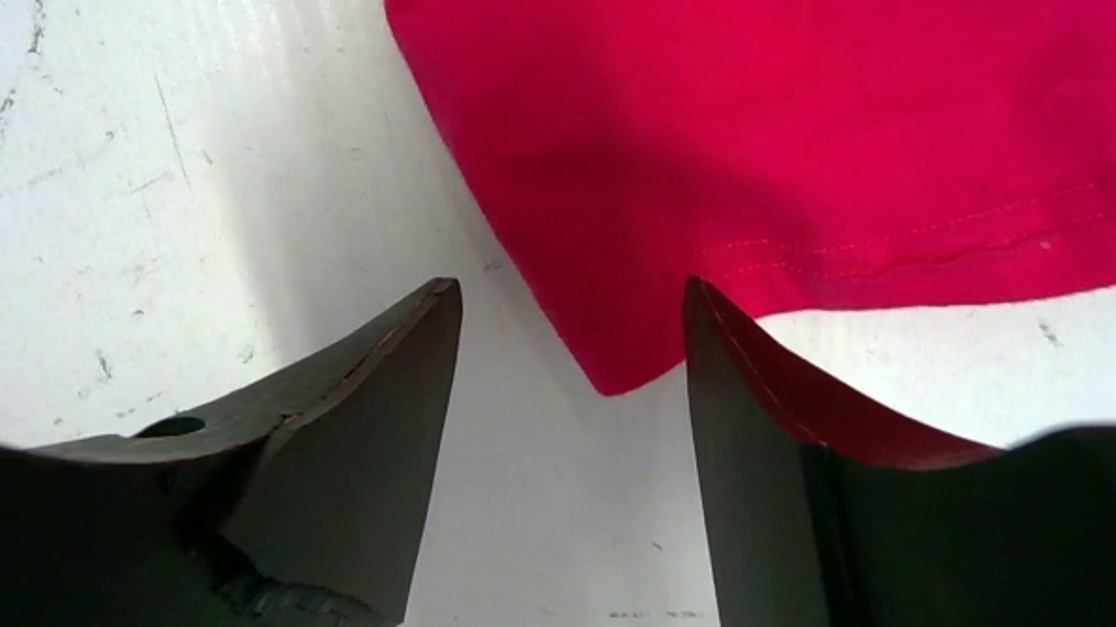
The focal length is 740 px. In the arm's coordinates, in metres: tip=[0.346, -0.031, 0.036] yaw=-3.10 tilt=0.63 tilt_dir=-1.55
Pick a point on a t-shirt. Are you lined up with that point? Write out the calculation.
T-shirt: at (751, 34)
Spot straight below the gripper: (570, 268)
Error right in the image ~ 0.038 m
Error up in the image ~ 0.051 m
Image right, in the arm's axes = (cos(yaw), sin(yaw)) = (cos(-3.10), sin(-3.10)) = (-0.999, -0.042)
Image up, in the arm's axes = (-sin(yaw), cos(yaw)) = (0.042, -0.999)
Move = error right * image right + error up * image up = 0.038 * (-0.999, -0.042) + 0.051 * (0.042, -0.999) = (-0.036, -0.053) m
New position = tip + move = (0.346, -0.031) + (-0.036, -0.053) = (0.310, -0.084) m
Length of the move = sqrt((-0.036)**2 + (-0.053)**2) = 0.064 m
Lined up (within 0.02 m)? 0.064 >= 0.02, so no
